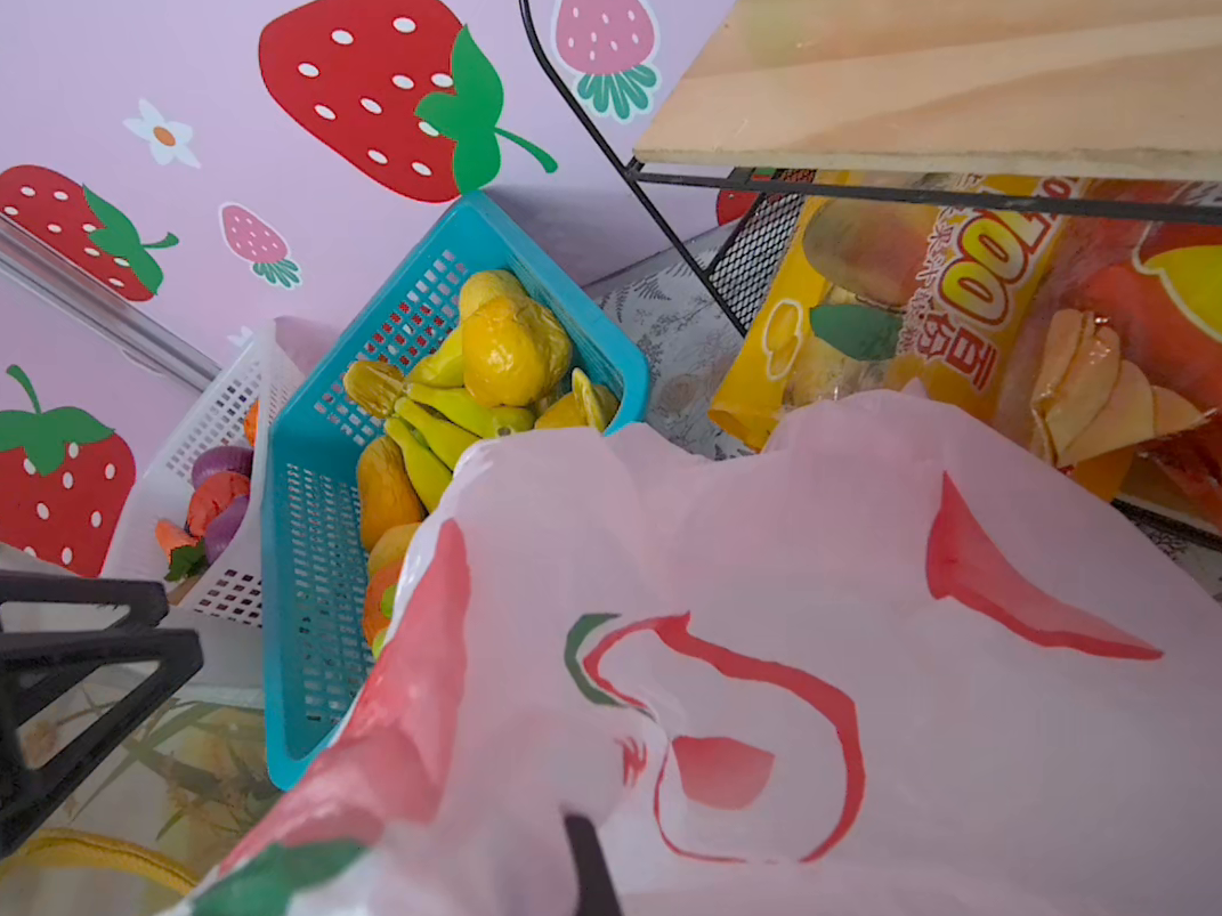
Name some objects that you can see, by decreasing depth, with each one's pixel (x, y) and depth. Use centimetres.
1. yellow toy fruit: [377, 386], 57.9 cm
2. yellow toy fruit: [444, 367], 57.4 cm
3. yellow toy fruit: [388, 497], 56.1 cm
4. yellow toy fruit: [454, 404], 55.5 cm
5. yellow toy fruit: [429, 477], 54.5 cm
6. yellow toy fruit: [515, 348], 46.9 cm
7. blue plastic basket: [317, 657], 43.8 cm
8. yellow snack bag: [864, 294], 29.9 cm

